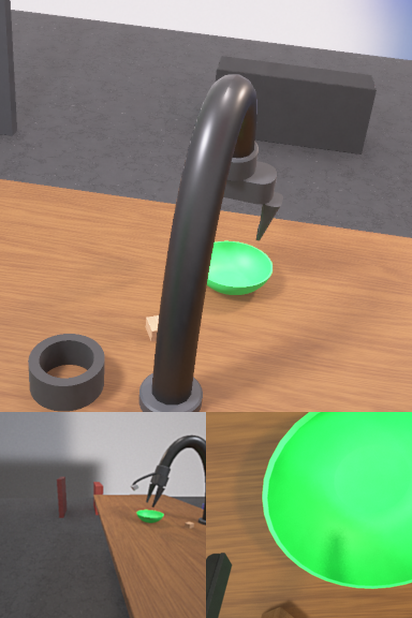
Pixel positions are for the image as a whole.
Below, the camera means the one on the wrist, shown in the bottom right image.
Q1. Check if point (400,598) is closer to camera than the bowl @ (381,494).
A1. no

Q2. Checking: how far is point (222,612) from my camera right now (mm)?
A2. 305 mm

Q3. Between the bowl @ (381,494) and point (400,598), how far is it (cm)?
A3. 13.4 cm

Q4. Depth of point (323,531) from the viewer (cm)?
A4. 20.8 cm

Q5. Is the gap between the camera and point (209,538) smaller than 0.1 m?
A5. no

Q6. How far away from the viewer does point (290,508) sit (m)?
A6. 0.188 m

